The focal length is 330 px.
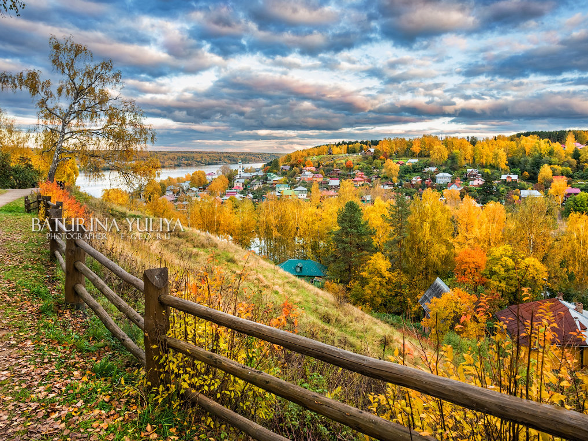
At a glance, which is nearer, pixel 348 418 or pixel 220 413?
pixel 348 418

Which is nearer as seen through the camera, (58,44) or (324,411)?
(324,411)

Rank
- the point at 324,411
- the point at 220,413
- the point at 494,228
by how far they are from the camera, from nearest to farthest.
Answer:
1. the point at 324,411
2. the point at 220,413
3. the point at 494,228

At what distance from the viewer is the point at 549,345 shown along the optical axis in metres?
2.68

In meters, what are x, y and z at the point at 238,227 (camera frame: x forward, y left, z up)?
(43.40, 7.21, -0.98)

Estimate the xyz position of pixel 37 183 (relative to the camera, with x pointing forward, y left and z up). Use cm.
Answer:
(3666, 2751, 390)

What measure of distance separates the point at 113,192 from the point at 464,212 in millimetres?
38987

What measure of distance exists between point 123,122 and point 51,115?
3.53 m

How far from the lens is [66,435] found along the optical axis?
121 inches

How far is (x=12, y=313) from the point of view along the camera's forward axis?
5.40 metres

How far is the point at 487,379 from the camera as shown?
3080mm

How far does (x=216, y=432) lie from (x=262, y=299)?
623 centimetres

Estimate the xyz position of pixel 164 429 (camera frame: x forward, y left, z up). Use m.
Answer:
(3.22, 1.25, -2.02)

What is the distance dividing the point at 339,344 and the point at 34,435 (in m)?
7.34

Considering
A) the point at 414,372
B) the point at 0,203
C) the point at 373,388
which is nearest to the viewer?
the point at 414,372

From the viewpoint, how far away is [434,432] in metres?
2.46

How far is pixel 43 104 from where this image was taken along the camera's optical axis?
18.1 m

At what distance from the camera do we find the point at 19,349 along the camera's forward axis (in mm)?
4441

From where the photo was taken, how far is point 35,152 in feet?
68.0

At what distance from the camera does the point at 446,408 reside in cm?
245

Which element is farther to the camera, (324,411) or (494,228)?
(494,228)

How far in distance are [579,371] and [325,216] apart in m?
41.5

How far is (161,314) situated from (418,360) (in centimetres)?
875
